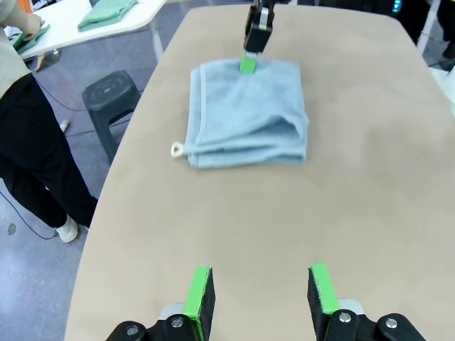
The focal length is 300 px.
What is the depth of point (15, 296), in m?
1.15
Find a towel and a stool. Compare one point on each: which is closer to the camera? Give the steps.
Towel: pixel (247, 118), depth ≈ 39.9 cm
Stool: pixel (111, 97), depth ≈ 121.8 cm
Comparison: 39.9 < 121.8
Closer to the camera: towel
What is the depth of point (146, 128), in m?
0.46
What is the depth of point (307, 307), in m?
0.31
